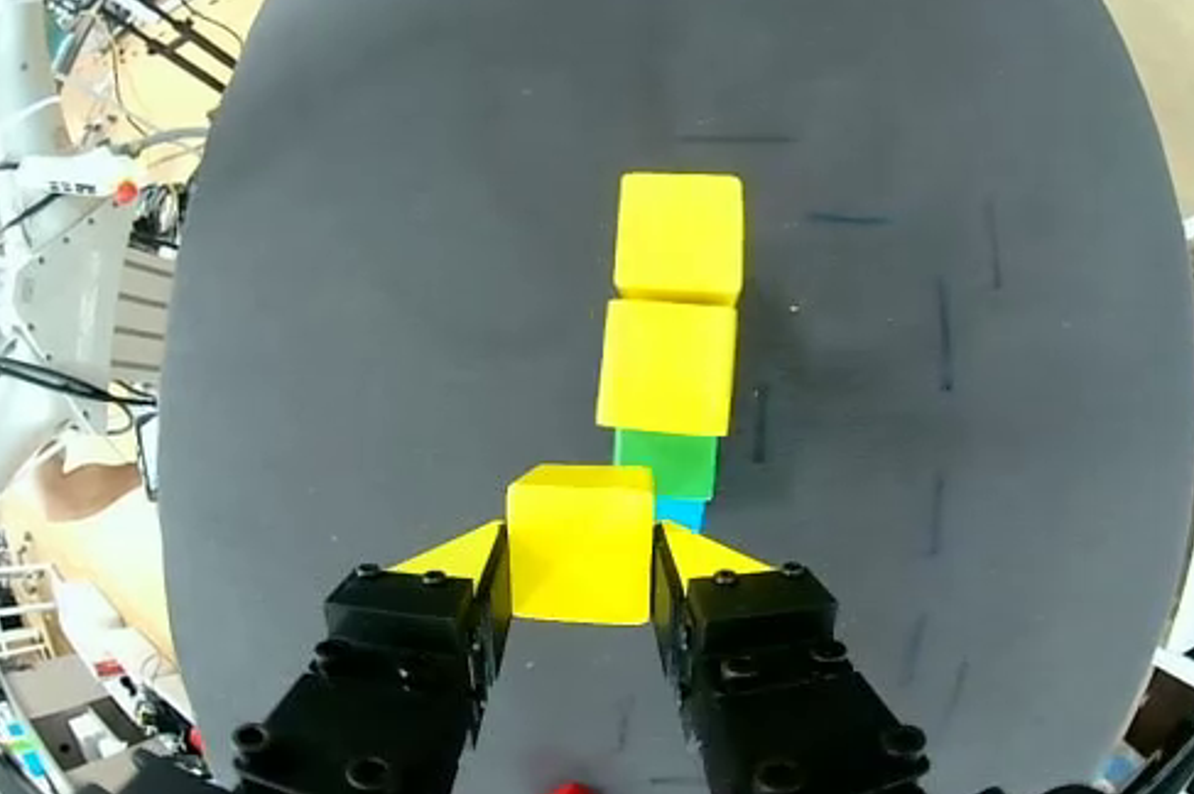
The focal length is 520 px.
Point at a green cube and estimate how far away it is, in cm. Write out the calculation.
Position in the image: (685, 461)
Edge pixels: (613, 460), (715, 469)
Size in the image = sqrt((715 - 613)^2 + (469 - 460)^2) = 102 px
Physical size: about 2.9 cm
Distance = focal length * physical size / size in the image = 520 * 2.9 / 102 = 14.8 cm
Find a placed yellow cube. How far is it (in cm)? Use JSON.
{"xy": [579, 523], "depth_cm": 9.5}
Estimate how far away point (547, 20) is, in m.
0.239
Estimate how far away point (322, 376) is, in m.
0.238
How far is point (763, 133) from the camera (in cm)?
20.9
